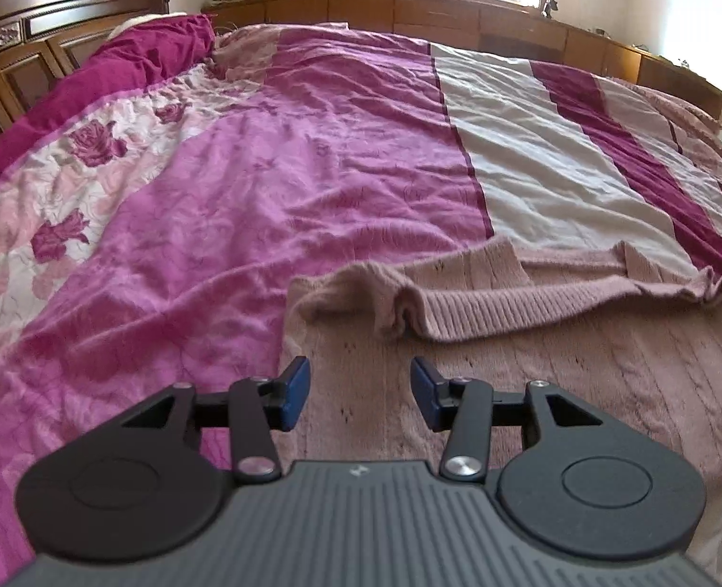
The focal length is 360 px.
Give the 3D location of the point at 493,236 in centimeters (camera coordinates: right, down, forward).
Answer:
(11.6, -4.9, 29.2)

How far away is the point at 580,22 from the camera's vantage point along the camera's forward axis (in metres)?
1.672

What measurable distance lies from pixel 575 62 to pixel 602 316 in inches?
93.88

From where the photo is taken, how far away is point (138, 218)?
0.332 metres

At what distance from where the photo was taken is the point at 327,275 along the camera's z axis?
257 millimetres

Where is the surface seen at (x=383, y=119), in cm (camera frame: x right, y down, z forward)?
(3.6, -28.3, 52.7)

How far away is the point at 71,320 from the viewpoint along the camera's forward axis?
0.719ft

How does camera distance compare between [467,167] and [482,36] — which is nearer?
[467,167]

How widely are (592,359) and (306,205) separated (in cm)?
28.5

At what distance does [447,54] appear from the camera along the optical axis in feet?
2.482

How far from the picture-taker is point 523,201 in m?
0.362

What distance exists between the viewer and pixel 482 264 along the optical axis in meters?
0.276

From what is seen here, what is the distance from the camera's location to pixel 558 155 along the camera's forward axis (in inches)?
18.46

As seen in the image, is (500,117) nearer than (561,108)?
Yes

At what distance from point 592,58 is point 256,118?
2312mm

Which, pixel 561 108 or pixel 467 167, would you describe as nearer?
pixel 467 167

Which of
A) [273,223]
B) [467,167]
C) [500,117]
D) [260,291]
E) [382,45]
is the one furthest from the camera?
[382,45]

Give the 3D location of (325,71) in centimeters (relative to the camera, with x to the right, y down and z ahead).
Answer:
(-7.6, -47.3, 64.7)

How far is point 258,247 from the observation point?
285mm

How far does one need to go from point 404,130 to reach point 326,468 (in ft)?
1.697

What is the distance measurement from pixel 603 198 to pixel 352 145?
13.51 inches

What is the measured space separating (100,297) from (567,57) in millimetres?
2565

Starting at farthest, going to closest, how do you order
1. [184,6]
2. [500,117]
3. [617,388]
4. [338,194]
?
1. [184,6]
2. [500,117]
3. [338,194]
4. [617,388]
